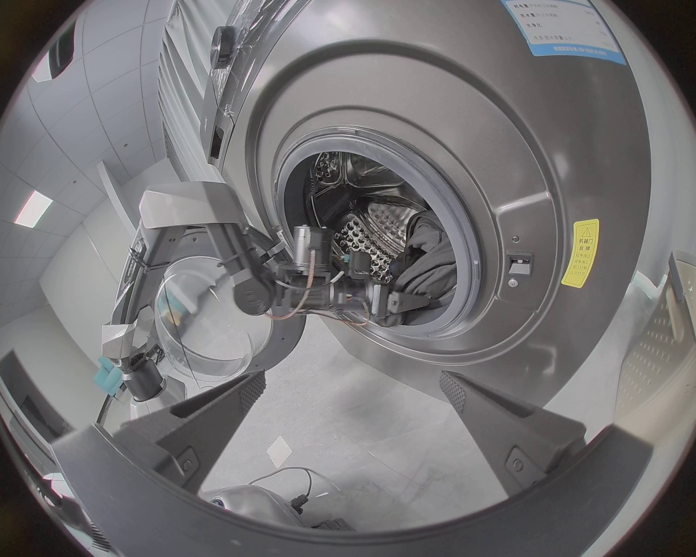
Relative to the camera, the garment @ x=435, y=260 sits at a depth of 283 millimetres.
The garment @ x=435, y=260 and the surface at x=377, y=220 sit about 327 millimetres from each other.
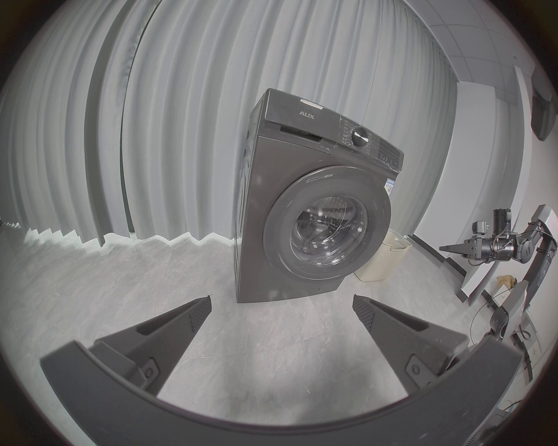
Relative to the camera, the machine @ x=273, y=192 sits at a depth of 427 millimetres.
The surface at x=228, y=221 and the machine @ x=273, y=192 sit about 676 millimetres from each other.
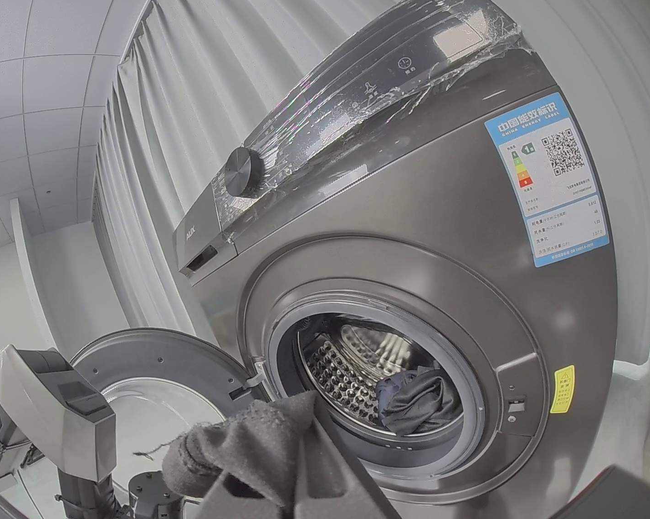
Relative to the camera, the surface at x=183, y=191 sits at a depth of 1153 millimetres.
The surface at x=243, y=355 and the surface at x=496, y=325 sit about 397 millimetres from each other.
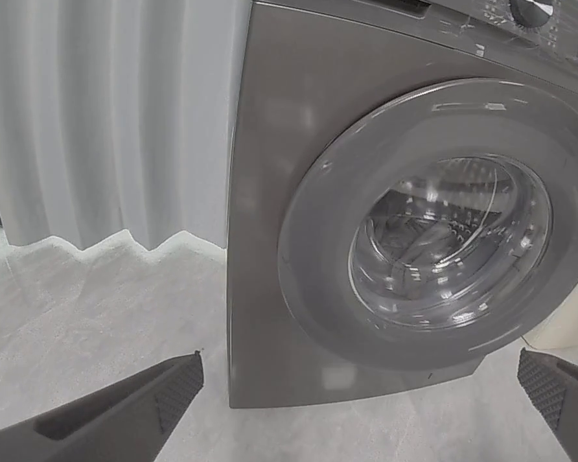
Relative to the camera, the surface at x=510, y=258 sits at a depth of 485 millimetres.
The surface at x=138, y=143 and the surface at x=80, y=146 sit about 168 millimetres from each other.
